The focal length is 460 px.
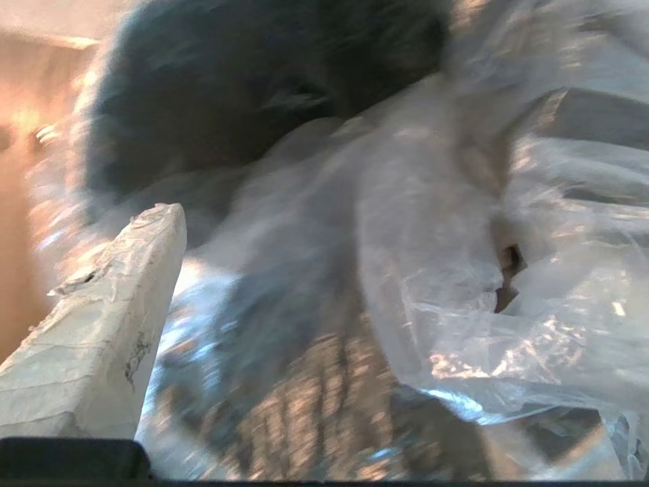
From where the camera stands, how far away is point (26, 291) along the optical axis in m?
0.636

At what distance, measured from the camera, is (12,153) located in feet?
2.016

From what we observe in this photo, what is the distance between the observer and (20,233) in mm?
627

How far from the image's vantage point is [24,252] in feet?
2.060

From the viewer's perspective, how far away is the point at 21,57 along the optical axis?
0.588m

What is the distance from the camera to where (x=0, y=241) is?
641 mm

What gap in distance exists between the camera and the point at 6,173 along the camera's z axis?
622 millimetres

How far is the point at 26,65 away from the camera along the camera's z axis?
58.8 centimetres
